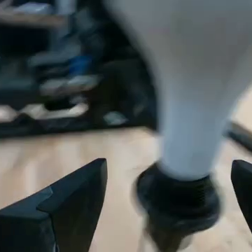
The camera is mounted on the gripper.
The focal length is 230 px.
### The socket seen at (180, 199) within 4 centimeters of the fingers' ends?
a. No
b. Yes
b

